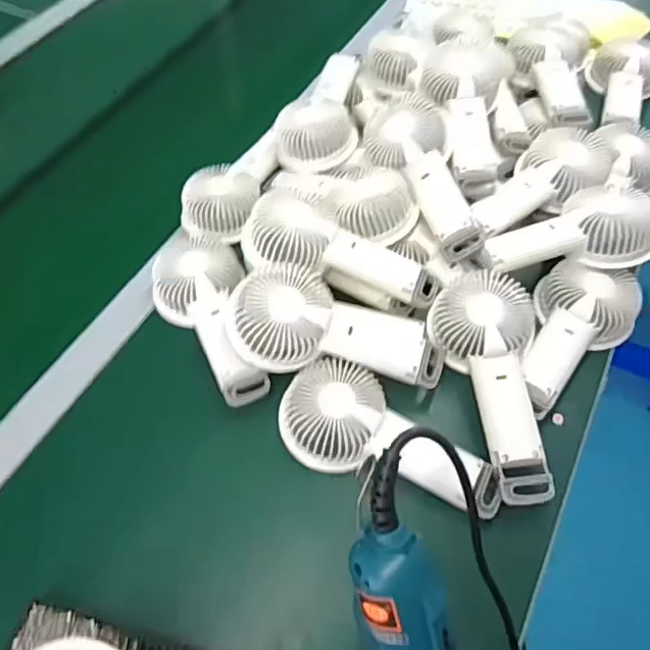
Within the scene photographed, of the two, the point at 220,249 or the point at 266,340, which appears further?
the point at 220,249

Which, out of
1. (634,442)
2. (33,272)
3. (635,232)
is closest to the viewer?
(635,232)

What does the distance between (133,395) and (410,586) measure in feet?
1.189

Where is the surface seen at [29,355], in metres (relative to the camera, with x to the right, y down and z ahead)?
(-0.413, 0.042, 0.788)

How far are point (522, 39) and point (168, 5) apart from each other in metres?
0.639

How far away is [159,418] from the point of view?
1.803ft

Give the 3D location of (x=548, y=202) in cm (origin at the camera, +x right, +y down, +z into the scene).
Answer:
(22.0, -12.1, 56.5)

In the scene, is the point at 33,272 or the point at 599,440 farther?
the point at 599,440

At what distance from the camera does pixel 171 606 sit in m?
0.558

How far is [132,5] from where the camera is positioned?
0.916 metres

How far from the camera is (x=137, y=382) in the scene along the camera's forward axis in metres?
0.535

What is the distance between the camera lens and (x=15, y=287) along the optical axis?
752 mm

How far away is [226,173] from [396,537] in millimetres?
450

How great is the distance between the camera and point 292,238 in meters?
0.500

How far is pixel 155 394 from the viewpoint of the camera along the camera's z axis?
0.544m

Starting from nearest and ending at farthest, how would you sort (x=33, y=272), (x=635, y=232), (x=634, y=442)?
(x=635, y=232), (x=33, y=272), (x=634, y=442)

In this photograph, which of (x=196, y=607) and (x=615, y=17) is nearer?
(x=196, y=607)

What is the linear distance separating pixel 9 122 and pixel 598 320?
765mm

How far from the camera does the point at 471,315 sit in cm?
47.7

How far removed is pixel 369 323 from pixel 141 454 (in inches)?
9.96

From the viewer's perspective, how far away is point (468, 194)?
1.866ft

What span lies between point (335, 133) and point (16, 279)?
0.471 m

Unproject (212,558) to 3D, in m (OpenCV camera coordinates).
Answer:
(-0.112, 0.230, 0.576)
